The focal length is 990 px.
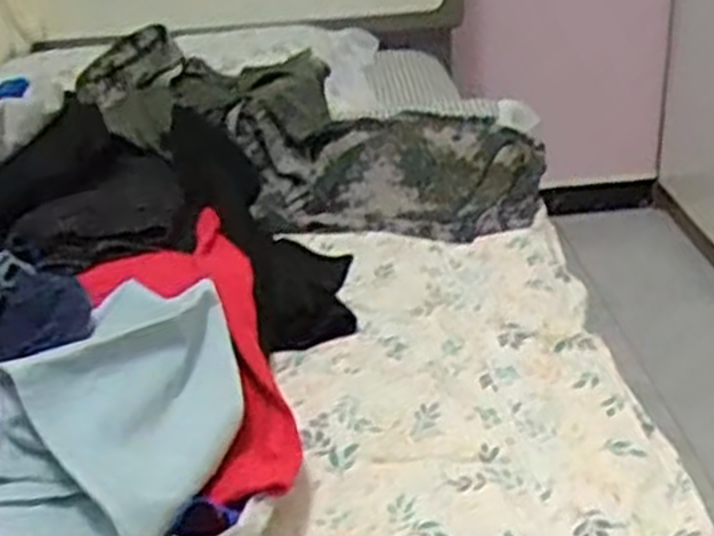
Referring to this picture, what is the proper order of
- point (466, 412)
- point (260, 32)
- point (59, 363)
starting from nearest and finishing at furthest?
point (59, 363) → point (466, 412) → point (260, 32)

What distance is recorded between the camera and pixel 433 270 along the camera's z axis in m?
1.166

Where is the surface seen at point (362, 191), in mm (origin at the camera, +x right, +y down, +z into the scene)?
(8, -102, 1326)

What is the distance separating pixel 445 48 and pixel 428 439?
1251 millimetres

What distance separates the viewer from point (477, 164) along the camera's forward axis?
4.402 ft

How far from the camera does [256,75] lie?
147.0cm

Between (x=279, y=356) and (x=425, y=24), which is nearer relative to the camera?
(x=279, y=356)

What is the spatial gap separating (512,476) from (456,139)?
0.643 m

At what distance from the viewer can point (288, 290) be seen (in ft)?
3.607

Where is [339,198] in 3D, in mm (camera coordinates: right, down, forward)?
(-24, -94, 1328)

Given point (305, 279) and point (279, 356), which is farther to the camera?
point (305, 279)

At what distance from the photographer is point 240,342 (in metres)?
0.928

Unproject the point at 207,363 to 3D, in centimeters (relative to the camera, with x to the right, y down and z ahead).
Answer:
(-13.1, 8.3, 86.8)

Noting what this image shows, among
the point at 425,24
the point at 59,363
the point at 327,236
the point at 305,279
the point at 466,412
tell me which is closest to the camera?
the point at 59,363

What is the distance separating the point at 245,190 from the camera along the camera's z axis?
1.307 metres

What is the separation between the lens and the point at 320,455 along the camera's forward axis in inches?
35.09

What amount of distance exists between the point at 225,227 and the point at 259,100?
0.239 meters

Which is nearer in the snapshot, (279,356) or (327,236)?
(279,356)

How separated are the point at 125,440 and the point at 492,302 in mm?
469

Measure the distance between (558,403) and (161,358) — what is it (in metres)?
0.378

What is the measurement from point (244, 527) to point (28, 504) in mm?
161

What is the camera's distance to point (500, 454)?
2.901ft

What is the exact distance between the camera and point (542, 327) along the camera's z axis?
3.464 ft
